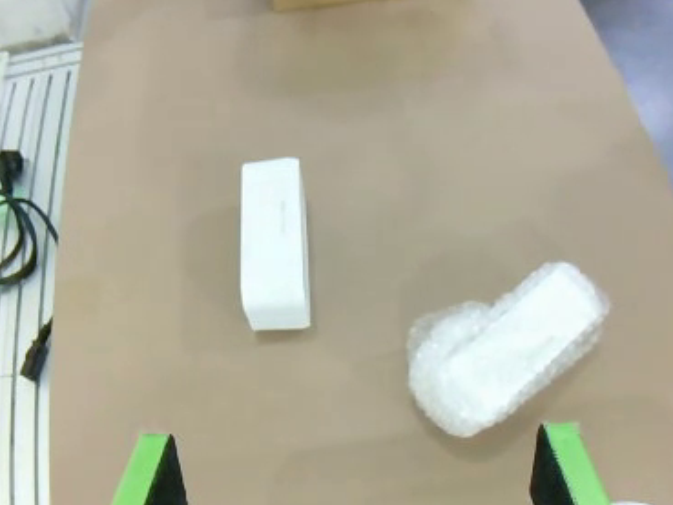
Q: Would point (507, 232) be farther from the viewpoint than the bare white block clock at (274, 247)?
A: yes
Q: How far is the bare white block clock at (274, 247) located from point (394, 15)?
A: 14.4 in
Q: Is it more than 20 in from the camera to point (493, 108)?
A: yes
Q: In this picture, how far from the camera is point (10, 157)?
A: 30.9 in
Q: Check which of point (429, 482) and point (394, 15) is farther from the camera.
A: point (394, 15)
Q: How long would a straight line from point (493, 108) to point (10, 157) be?
A: 23.4 in
Q: From this vantage point, how far off is point (316, 150)?
A: 25.1 in
Q: distance from camera to point (650, 325)?
A: 20.9 in
